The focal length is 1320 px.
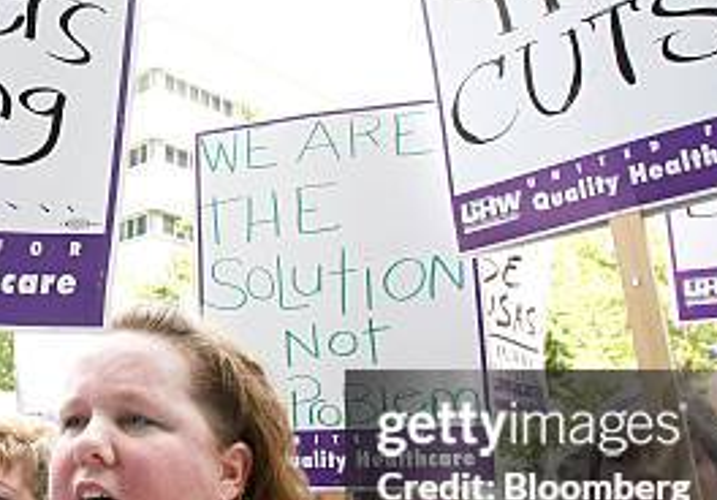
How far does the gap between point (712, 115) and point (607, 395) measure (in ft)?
3.35

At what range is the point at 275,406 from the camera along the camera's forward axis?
238 cm

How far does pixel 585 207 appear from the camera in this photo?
292cm

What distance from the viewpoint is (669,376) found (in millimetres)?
1955

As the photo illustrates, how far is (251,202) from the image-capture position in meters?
4.17

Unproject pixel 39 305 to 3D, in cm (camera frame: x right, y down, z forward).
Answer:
(-52, 9, 212)

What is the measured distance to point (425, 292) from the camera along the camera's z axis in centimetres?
394

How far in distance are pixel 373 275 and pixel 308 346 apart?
29 cm

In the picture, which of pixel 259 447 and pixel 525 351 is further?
pixel 525 351

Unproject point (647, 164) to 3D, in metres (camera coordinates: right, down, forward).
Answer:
(0.60, -0.18, 2.85)

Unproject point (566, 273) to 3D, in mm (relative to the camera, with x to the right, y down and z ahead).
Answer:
(3229, 365, 21324)

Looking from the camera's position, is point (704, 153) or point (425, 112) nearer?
point (704, 153)

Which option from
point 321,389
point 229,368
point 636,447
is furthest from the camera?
point 321,389

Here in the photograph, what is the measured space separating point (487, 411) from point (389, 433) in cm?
56

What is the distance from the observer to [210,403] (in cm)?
225

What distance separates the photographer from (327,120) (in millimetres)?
4201

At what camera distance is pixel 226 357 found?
7.60ft

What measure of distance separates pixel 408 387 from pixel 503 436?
1370mm

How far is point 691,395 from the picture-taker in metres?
1.87

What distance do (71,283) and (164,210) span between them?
45633 millimetres

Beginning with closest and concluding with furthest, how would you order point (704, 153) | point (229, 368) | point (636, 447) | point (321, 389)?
point (636, 447)
point (229, 368)
point (704, 153)
point (321, 389)

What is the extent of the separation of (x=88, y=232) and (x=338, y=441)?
175 cm

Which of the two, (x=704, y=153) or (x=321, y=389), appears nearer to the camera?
(x=704, y=153)
